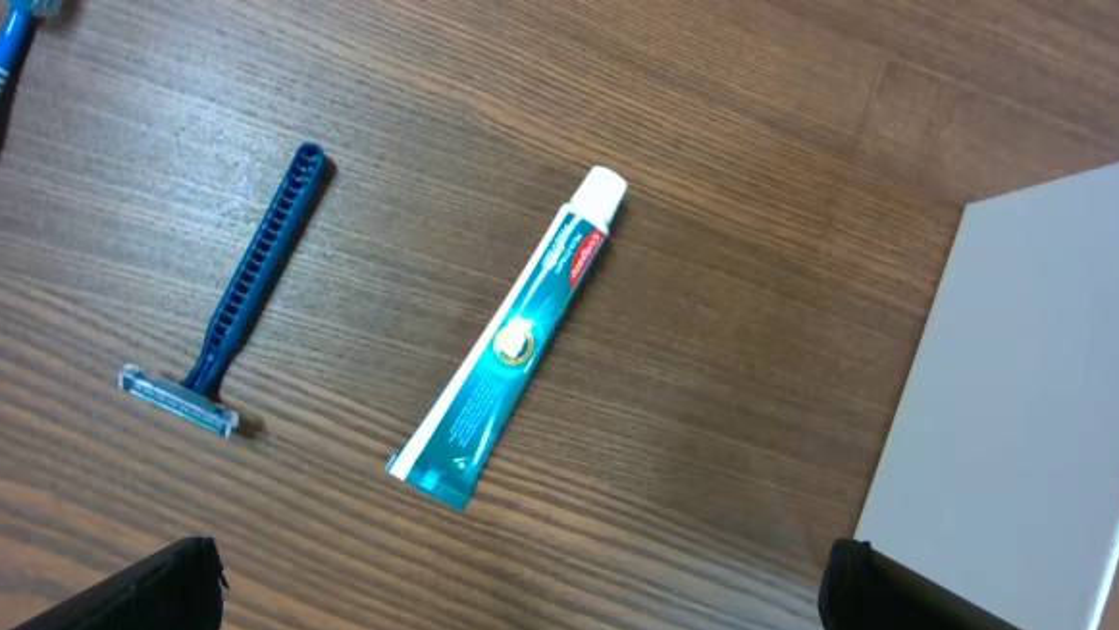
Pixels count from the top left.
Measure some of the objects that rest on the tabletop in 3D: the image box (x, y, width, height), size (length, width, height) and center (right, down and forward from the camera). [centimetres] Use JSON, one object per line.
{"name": "blue razor", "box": [119, 143, 206, 294], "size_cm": [10.9, 4.3, 2.0], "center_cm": [-11.5, -1.3, 22.8]}
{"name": "toothpaste tube", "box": [387, 166, 239, 345], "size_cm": [14.2, 3.2, 2.2], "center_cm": [-1.7, 0.7, 24.3]}

